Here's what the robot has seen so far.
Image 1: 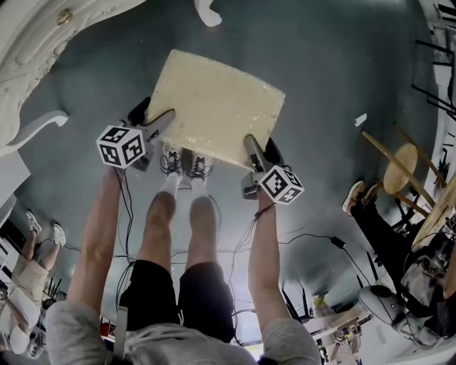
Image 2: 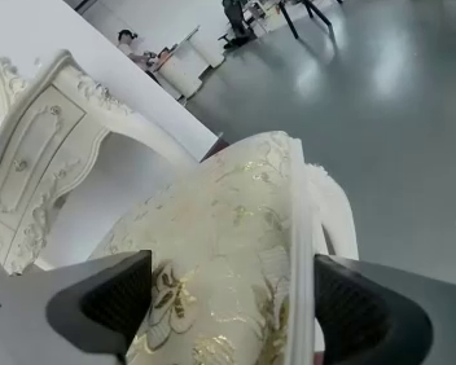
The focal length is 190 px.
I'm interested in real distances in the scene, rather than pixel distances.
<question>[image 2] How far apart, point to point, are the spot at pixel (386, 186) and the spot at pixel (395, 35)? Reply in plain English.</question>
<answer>About 839 millimeters, straight-line.</answer>
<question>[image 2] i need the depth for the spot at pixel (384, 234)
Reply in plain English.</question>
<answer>396 millimeters or so.</answer>
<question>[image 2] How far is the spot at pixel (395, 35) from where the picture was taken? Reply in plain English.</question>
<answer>613 millimeters, roughly.</answer>
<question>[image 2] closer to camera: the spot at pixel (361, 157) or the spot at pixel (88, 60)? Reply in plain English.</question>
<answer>The spot at pixel (361, 157) is the nearer one.</answer>
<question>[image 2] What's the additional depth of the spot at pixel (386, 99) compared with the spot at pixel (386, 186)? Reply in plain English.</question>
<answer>The gap is 110 millimeters.</answer>
